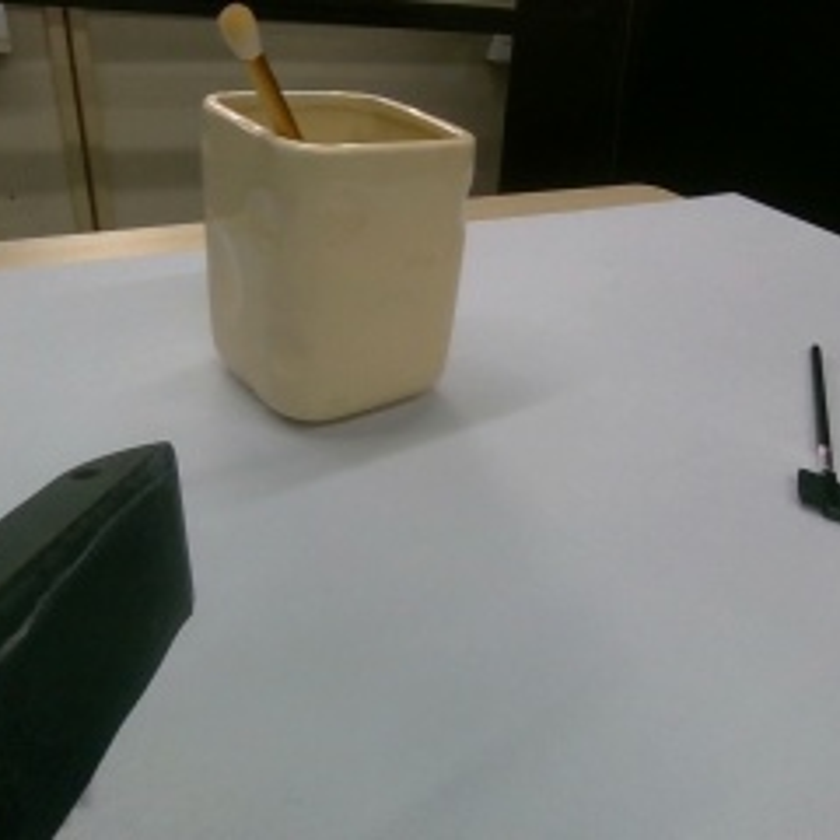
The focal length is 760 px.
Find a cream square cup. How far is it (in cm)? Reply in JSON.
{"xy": [337, 201], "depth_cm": 24.9}
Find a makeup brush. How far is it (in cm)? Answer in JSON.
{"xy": [250, 43], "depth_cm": 22.5}
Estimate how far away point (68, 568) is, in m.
0.065
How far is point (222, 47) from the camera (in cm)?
140.3
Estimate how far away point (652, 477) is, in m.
0.304
